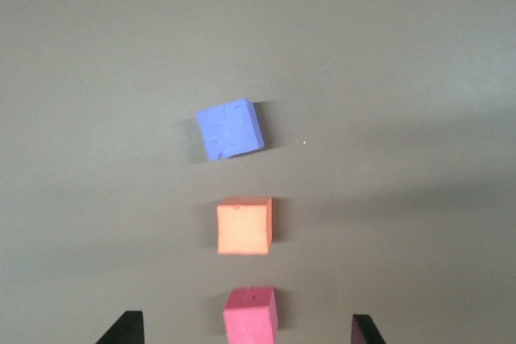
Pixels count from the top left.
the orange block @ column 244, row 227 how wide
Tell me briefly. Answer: 0.067 metres
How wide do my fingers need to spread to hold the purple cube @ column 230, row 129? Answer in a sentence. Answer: I'd put it at 0.068 metres.
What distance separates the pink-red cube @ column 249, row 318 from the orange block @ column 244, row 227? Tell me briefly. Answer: Around 0.122 metres.
